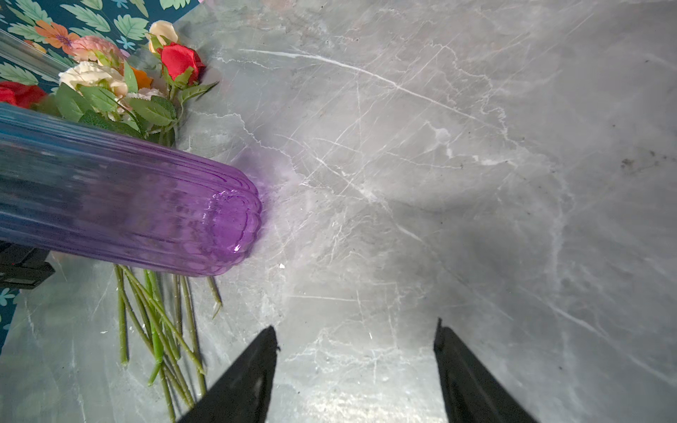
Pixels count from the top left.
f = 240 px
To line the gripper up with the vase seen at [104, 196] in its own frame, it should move 15.4 centimetres to the left and 2.6 centimetres up.
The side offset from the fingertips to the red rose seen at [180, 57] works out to 25.0 centimetres to the left.
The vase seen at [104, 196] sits 14.7 centimetres from the camera.
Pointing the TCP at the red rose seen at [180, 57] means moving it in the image up.
